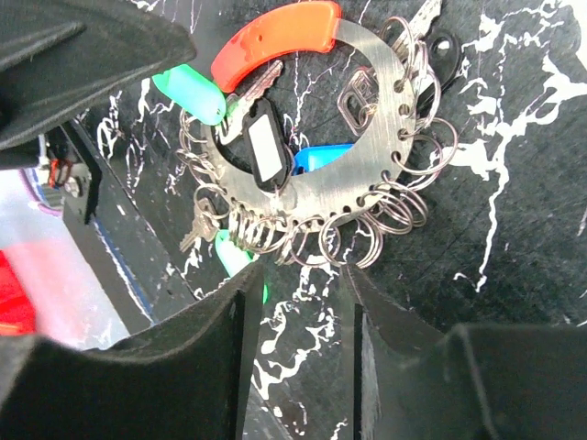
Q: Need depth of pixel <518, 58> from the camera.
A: Somewhere near 11.5 cm.
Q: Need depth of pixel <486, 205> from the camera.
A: Somewhere near 13.0 cm.
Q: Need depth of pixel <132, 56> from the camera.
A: Somewhere near 14.5 cm.
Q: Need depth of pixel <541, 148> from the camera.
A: Somewhere near 11.5 cm.
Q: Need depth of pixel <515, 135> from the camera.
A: Somewhere near 11.9 cm.
